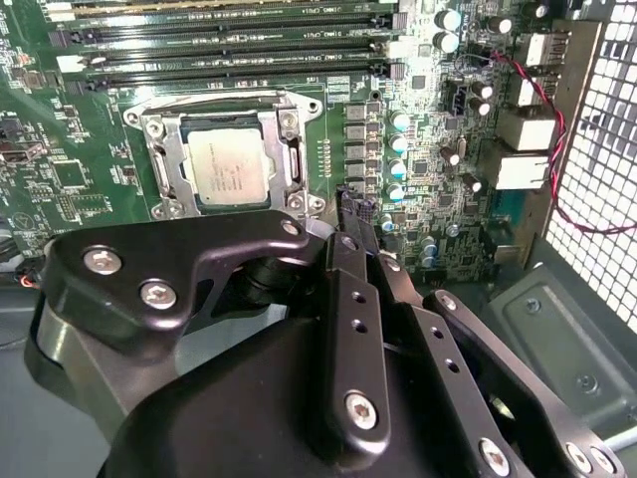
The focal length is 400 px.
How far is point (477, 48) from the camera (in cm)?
18.3
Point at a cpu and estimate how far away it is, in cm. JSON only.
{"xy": [231, 165], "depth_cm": 21.1}
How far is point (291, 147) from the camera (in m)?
0.21
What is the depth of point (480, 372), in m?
0.10
